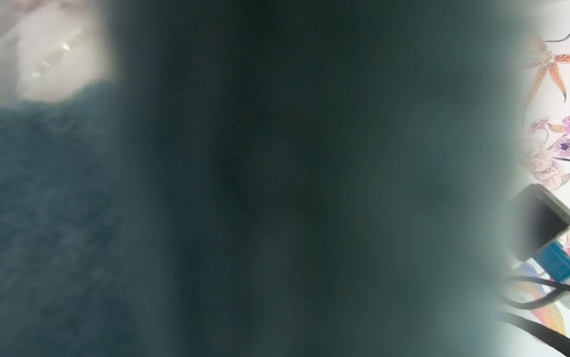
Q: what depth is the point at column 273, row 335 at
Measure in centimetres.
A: Estimated at 8.8 cm.
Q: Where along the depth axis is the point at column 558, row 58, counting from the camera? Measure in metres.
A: Somewhere near 0.546 m.
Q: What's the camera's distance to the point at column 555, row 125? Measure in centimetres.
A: Close to 52.6 cm.
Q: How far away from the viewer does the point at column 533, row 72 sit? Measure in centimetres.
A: Roughly 56.8 cm from the viewpoint.
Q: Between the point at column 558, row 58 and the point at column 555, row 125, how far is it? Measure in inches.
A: roughly 5.0 in
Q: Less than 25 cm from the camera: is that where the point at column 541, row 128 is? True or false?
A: False
